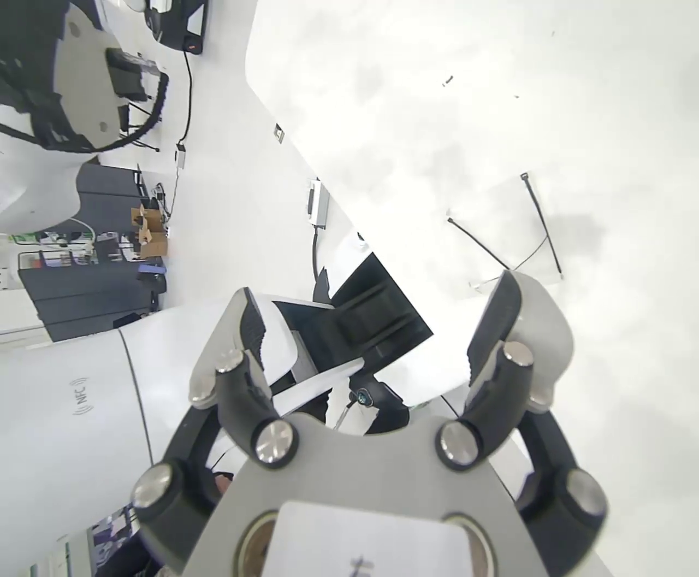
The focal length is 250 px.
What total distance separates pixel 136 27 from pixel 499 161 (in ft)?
17.445

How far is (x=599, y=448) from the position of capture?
222mm

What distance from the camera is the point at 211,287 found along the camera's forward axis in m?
2.889

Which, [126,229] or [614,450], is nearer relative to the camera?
[614,450]

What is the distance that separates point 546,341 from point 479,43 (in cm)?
30.0

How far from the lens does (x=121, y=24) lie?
351.2 centimetres

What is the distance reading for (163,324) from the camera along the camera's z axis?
1.110 feet

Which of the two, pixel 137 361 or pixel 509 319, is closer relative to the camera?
pixel 509 319

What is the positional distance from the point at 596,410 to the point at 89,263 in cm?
550.1

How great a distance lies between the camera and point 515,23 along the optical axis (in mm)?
220

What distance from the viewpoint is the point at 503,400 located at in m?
0.065

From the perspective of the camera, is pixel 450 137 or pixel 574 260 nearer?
pixel 574 260

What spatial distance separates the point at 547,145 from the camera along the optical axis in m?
0.216

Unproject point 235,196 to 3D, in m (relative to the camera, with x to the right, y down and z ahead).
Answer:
(-1.233, -0.670, 2.209)

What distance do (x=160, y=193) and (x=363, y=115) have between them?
16.051ft

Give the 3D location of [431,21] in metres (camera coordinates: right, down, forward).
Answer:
(0.067, -0.273, 0.267)

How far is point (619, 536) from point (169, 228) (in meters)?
5.025

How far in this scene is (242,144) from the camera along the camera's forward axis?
77.77 inches

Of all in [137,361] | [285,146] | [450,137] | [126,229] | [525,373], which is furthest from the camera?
[126,229]

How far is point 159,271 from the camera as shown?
13.539 feet

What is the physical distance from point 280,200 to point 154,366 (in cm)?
158.7

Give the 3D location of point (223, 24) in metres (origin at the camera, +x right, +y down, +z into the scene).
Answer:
(-1.136, -1.899, 1.882)

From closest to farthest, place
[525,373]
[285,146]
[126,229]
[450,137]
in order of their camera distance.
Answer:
[525,373] < [450,137] < [285,146] < [126,229]
